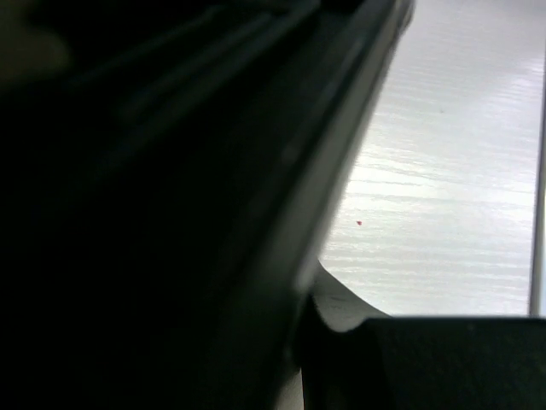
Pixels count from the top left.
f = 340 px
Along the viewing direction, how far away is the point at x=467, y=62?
About 17 cm.

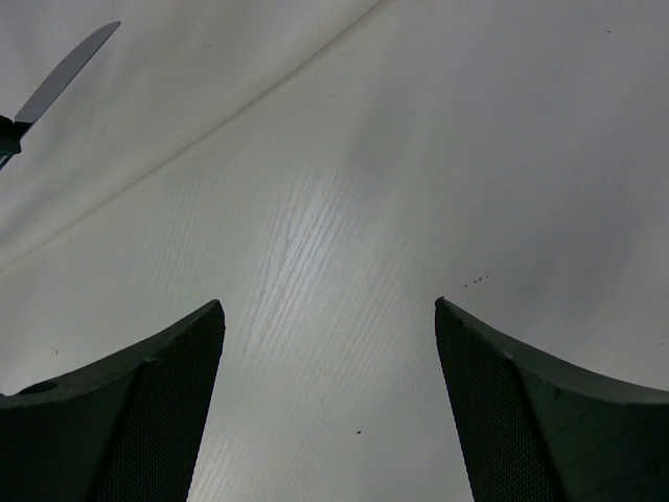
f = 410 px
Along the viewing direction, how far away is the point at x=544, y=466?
About 7 cm.

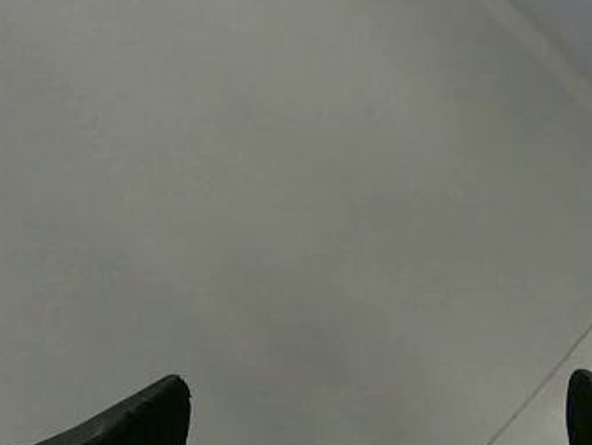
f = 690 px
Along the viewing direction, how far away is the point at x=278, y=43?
About 26 cm.

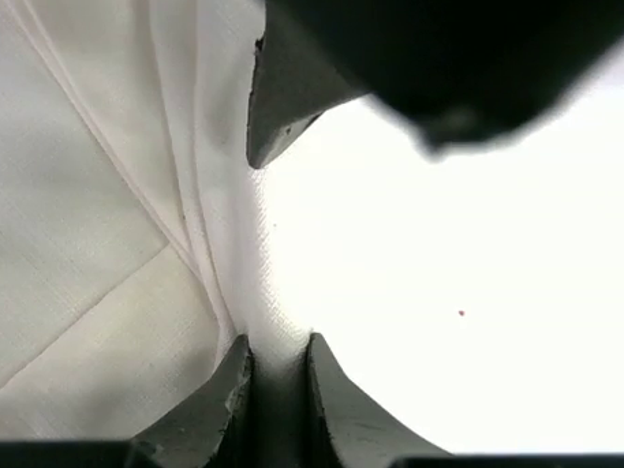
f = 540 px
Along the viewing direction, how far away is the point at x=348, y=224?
About 17 cm.

